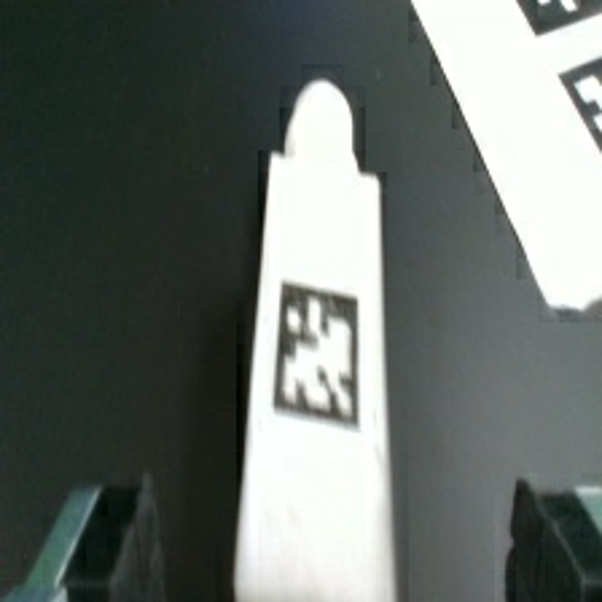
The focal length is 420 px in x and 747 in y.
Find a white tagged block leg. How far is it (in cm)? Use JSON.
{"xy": [315, 522], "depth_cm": 8.8}
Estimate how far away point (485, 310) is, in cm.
14.7
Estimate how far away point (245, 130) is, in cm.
16.5
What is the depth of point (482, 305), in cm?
14.8
